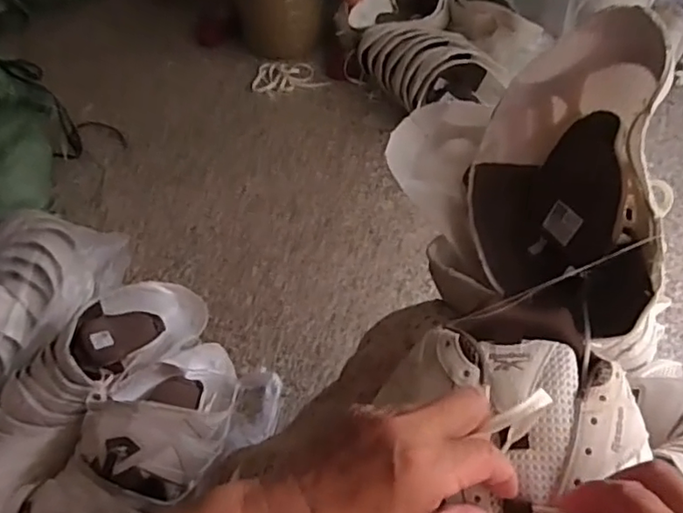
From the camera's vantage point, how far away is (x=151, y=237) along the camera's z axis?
106.2 centimetres

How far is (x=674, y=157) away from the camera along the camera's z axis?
113.1cm

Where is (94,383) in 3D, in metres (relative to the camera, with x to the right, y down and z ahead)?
(-0.317, 0.163, 0.756)

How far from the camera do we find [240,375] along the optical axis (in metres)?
0.890

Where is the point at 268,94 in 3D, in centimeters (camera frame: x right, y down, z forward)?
(-16.1, -35.6, 129.4)

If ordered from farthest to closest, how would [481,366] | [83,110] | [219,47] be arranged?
[219,47]
[83,110]
[481,366]

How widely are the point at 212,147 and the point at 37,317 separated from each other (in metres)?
0.509

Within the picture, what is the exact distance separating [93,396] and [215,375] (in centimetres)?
16.3

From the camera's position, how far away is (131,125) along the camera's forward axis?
4.088ft

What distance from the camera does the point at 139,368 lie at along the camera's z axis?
79.8 cm

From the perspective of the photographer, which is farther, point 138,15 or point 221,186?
point 138,15

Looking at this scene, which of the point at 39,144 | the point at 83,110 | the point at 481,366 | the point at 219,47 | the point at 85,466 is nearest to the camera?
the point at 481,366

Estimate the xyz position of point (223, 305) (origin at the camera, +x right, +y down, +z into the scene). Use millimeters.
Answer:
(-195, 80, 969)

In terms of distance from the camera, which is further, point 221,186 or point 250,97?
point 250,97

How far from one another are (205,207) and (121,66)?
20.44 inches

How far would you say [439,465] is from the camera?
0.252 metres

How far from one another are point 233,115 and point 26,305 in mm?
615

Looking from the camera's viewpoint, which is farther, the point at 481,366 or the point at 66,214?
the point at 66,214

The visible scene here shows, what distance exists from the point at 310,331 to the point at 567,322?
60.6cm

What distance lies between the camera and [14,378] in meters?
0.770

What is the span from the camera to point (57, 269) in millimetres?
851

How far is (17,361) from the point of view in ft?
2.616

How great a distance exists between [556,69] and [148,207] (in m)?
0.884
